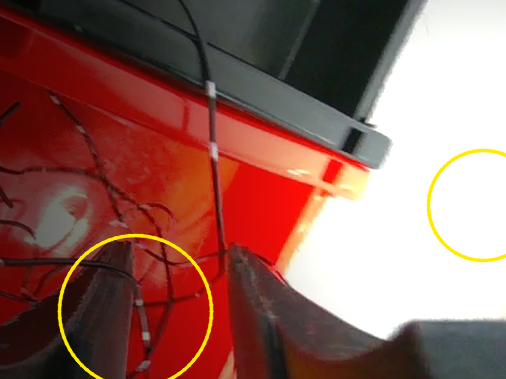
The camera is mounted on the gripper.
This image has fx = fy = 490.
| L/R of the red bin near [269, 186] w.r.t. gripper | Right |
